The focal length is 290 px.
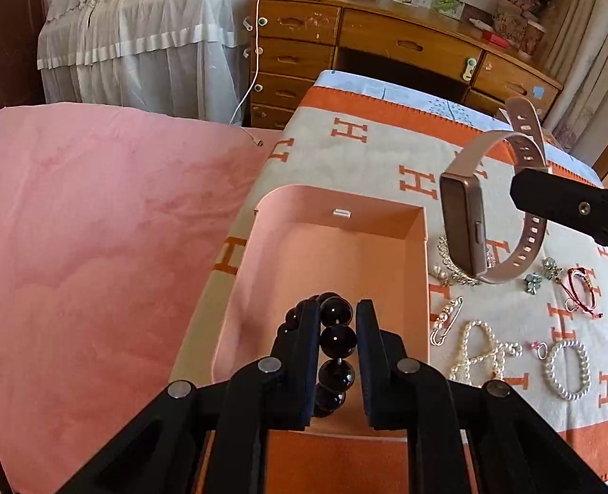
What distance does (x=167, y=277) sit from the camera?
1.226 feet

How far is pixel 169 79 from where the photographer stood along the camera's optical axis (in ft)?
3.329

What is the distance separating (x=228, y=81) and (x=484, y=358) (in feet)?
4.045

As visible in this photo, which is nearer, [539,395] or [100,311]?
[539,395]

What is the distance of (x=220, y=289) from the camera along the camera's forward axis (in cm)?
22.9

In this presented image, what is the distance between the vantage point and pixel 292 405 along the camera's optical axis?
0.231ft

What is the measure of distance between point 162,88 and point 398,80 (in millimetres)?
1000

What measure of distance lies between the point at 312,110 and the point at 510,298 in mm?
341

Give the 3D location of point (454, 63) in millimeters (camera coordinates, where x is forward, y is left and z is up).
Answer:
(749, -492, 621)

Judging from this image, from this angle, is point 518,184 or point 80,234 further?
point 80,234

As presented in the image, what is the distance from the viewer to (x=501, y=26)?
79.6 cm

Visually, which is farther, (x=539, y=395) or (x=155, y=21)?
(x=155, y=21)

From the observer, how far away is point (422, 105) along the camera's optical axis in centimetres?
42.9

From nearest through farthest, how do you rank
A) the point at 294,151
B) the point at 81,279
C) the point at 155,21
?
the point at 294,151 < the point at 81,279 < the point at 155,21

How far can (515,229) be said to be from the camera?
283 mm

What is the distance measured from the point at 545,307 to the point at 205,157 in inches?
22.25

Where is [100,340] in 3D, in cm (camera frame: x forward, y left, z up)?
(31.1, 27.6, -12.6)

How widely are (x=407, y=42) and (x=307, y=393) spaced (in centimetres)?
104.6

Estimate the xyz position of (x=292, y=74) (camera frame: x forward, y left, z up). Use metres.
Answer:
(0.988, 0.057, 0.658)

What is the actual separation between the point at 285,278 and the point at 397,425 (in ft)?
0.577

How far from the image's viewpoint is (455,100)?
0.874 meters

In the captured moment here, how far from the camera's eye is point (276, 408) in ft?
0.229

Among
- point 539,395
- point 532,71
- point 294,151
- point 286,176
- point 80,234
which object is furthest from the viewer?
point 532,71
